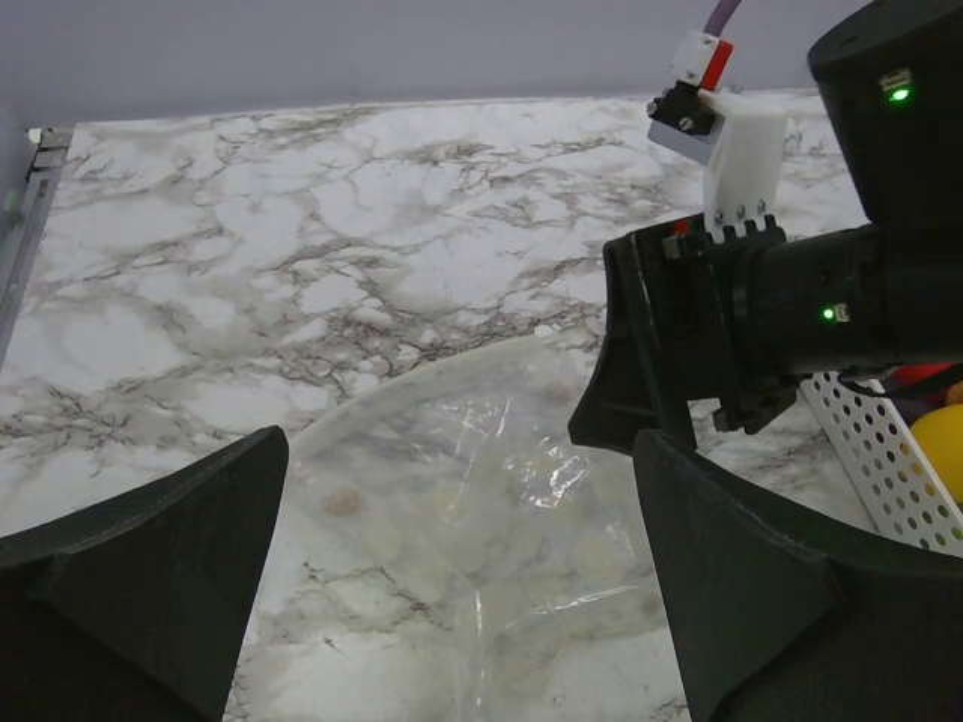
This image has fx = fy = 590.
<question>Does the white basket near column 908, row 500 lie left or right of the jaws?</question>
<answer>right</answer>
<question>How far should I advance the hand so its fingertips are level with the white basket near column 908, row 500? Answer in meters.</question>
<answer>around 0.107 m</answer>
